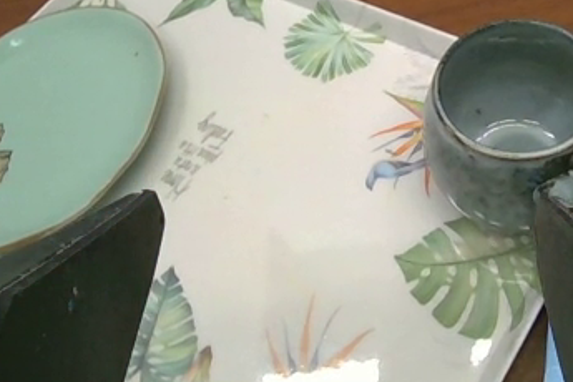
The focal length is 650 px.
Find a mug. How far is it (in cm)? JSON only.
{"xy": [520, 125], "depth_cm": 37.4}
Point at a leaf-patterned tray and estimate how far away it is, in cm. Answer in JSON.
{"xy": [334, 324], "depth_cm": 34.3}
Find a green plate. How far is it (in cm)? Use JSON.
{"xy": [35, 127], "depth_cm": 45.7}
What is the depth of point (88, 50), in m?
0.482
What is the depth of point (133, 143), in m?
0.414
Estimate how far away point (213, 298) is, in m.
0.364
